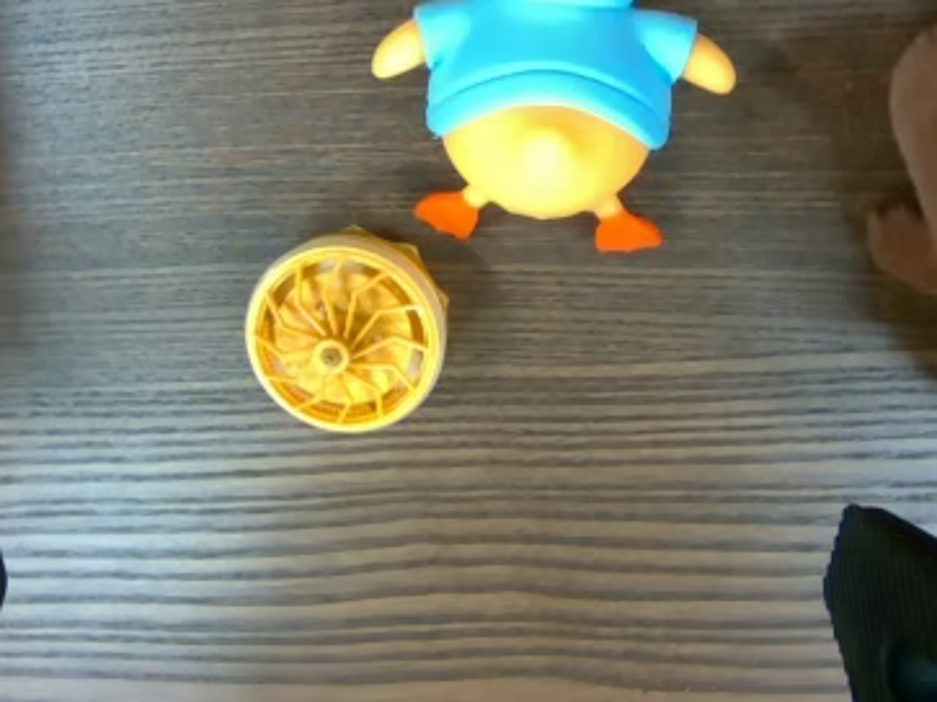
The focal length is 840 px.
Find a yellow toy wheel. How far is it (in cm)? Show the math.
Position in the image: (344, 323)
Opposite edges: (347, 233), (347, 432)
Size in the image = 432 - 233 = 199 px
Real size ≈ 5.2 cm
Distance = focal length * real size / size in the image = 840 * 5.2 / 199 = 21.9 cm
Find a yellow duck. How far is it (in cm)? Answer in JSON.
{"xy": [558, 65], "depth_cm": 17.0}
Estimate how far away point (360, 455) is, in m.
0.245
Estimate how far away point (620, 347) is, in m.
0.228
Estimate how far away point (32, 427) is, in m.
0.256
